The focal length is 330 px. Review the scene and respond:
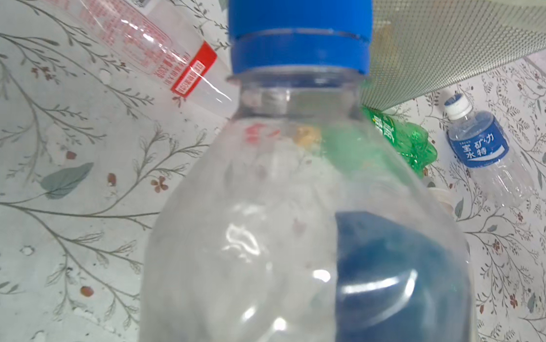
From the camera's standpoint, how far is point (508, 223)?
0.455 metres

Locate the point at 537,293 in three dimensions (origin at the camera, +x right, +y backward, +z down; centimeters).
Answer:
(39.6, -45.7, 17.1)

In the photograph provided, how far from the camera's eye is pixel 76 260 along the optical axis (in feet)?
0.793

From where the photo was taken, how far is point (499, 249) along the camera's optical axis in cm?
43.4

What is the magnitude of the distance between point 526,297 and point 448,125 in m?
0.259

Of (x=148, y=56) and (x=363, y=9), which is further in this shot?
(x=148, y=56)

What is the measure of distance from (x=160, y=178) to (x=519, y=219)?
0.512 metres

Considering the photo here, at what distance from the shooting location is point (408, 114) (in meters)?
0.404

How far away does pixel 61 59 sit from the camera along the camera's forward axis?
0.255 m

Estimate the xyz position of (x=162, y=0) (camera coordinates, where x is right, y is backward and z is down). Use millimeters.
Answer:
(-77, -237, -114)

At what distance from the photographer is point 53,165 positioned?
24.4 cm

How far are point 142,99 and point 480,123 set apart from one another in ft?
1.296

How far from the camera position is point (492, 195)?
448 mm

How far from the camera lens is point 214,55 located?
0.259 metres

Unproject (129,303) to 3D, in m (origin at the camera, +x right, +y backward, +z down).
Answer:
(-0.097, -0.250, 0.085)

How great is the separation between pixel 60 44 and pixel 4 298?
161mm

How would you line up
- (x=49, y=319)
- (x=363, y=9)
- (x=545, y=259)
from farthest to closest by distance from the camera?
(x=545, y=259) → (x=49, y=319) → (x=363, y=9)

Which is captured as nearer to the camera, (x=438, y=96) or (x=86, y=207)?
(x=86, y=207)

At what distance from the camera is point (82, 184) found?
24.9cm

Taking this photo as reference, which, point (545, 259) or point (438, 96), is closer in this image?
point (438, 96)

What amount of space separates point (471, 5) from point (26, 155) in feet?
0.965

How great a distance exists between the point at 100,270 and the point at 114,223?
0.097 ft

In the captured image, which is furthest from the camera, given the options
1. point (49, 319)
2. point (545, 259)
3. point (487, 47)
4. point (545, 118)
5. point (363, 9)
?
point (545, 118)
